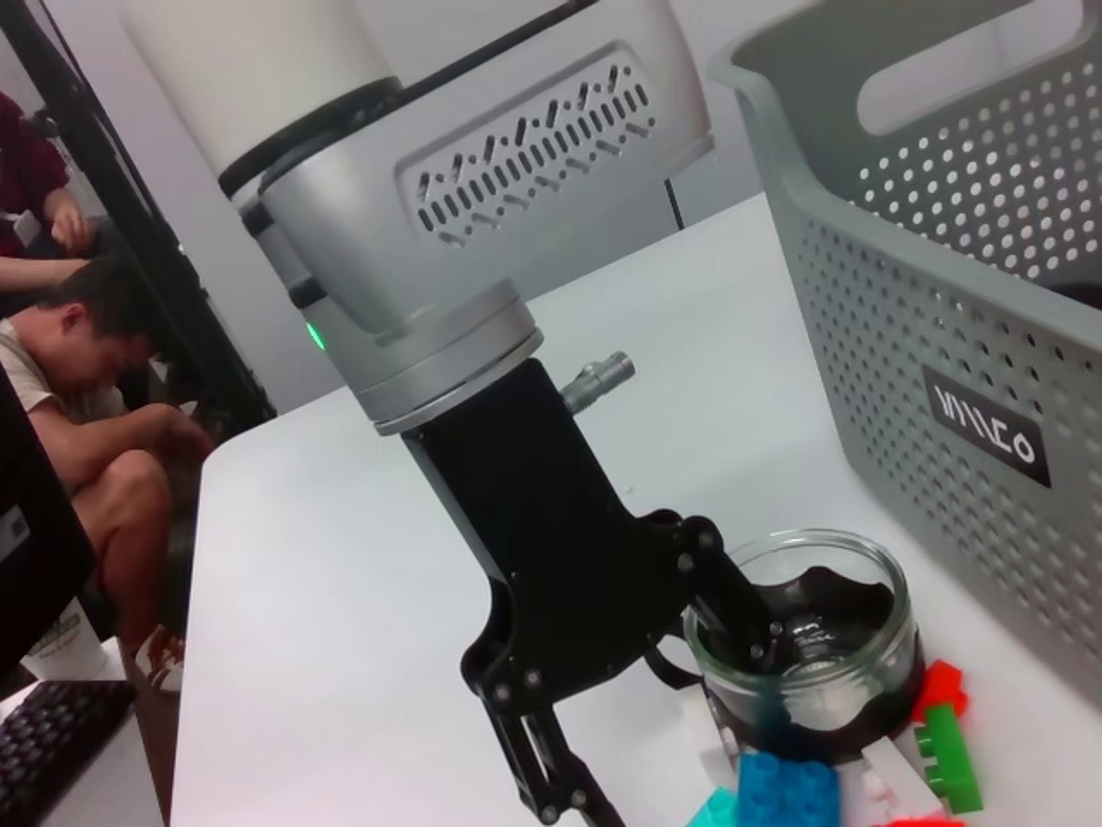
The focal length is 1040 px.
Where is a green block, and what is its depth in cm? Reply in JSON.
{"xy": [951, 776], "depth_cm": 32.2}
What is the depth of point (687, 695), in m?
0.391
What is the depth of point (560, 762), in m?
0.315
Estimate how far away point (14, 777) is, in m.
0.820
